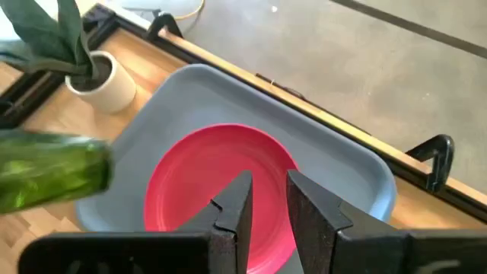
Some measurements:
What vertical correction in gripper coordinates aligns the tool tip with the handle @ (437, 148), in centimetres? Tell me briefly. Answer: Go 9.7 cm down.
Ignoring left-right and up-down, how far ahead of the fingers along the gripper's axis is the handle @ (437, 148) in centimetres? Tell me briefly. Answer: About 26.5 cm along the axis.
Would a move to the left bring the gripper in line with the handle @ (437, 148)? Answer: no
